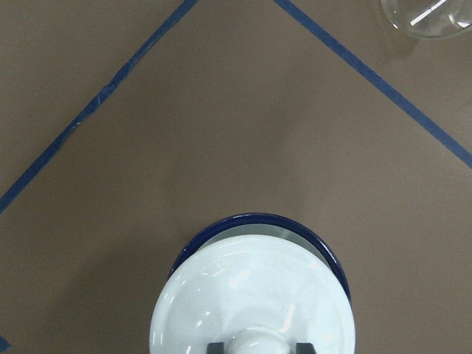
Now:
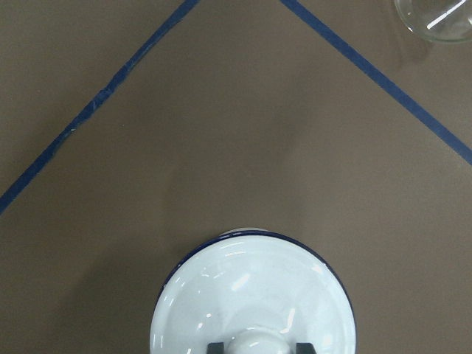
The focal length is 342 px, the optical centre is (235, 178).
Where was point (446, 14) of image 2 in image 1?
[428, 11]
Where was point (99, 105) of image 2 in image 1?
[104, 100]
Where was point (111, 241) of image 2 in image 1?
[116, 228]
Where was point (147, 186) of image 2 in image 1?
[150, 176]
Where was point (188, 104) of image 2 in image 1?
[188, 98]
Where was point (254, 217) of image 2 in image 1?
[251, 204]
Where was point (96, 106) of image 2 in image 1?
[101, 101]
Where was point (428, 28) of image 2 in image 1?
[412, 24]
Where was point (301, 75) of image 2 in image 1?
[294, 70]
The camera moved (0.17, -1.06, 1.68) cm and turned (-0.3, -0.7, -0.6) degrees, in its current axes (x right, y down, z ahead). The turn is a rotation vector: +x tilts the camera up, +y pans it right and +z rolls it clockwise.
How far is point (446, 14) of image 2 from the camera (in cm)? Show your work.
Match in image 1: (428, 11)
Lens distortion: small
Corrected for the turn = (428, 11) rotated by (0.3, 0.7, 0.6) degrees = (436, 10)
Disparity in x = 436 - 446 = -10 px
Pixels from centre = 436 - 235 = 201 px
Depth = (focal length * move right - pixels from centre * move ahead) / disparity = (342 * 0.17 - 201 * 1.68) / (-10) = (58.14 - 337.68) / (-10) = -279.54 / (-10) = 28.0 cm
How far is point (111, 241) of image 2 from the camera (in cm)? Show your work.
Match in image 1: (116, 228)
Lens distortion: small
Corrected for the turn = (116, 228) rotated by (0.3, 0.7, 0.6) degrees = (120, 225)
Disparity in y = 225 - 241 = -16 px
Pixels from centre = 225 - 178 = 47 px
Depth = (focal length * move down - pixels from centre * move ahead) / disparity = (342 * (-1.06) - 47 * 1.68) / (-16) = (-362.52 - 78.96) / (-16) = -441.48 / (-16) = 27.6 cm
